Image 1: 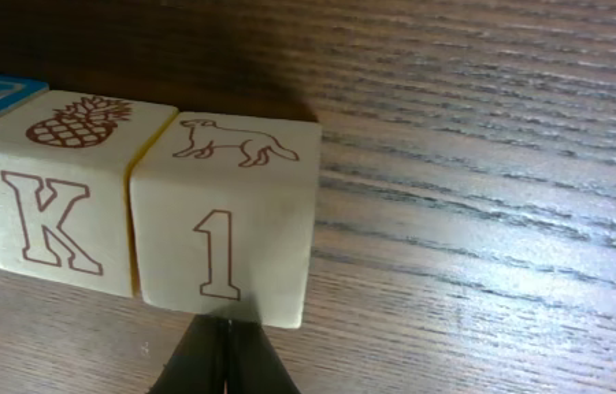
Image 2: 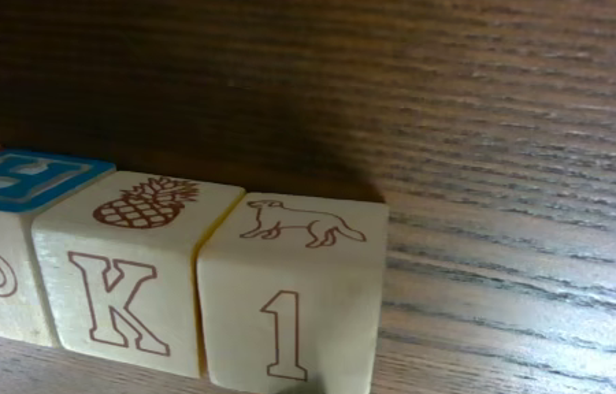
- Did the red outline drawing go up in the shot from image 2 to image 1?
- Yes.
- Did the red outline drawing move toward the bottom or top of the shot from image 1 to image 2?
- Bottom.
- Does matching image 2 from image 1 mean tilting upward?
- Yes.
